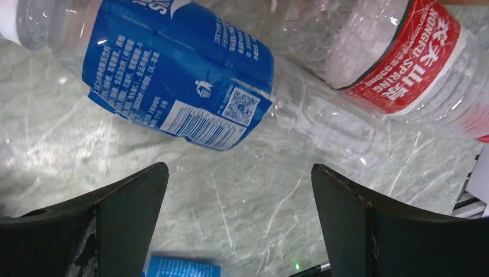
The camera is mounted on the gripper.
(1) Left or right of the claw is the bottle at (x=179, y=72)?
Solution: left
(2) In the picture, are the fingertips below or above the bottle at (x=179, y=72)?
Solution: below
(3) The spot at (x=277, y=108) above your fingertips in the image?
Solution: yes
